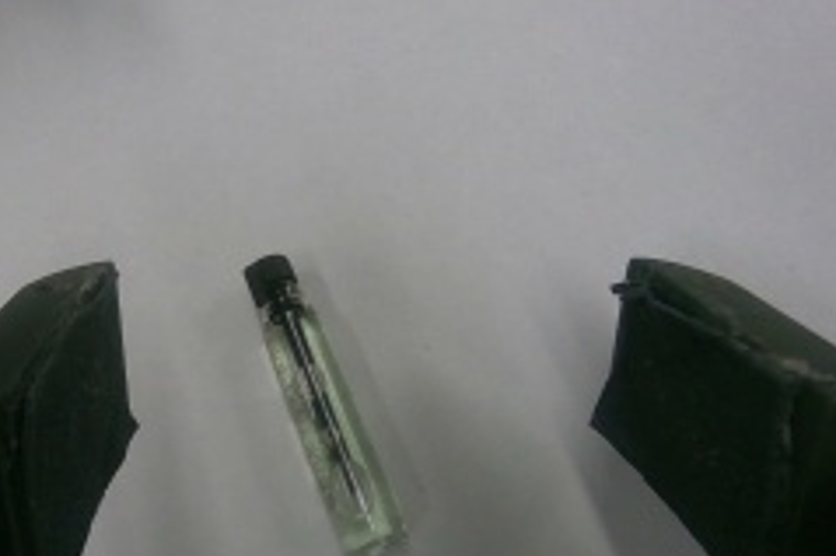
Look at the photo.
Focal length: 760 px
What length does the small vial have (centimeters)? In real life, the small vial is about 5.1 centimeters long.
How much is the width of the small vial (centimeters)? A gripper closing on the small vial needs an opening of about 1.0 centimeters.
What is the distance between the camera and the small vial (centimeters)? The range from the camera to the small vial is 11.5 centimeters.
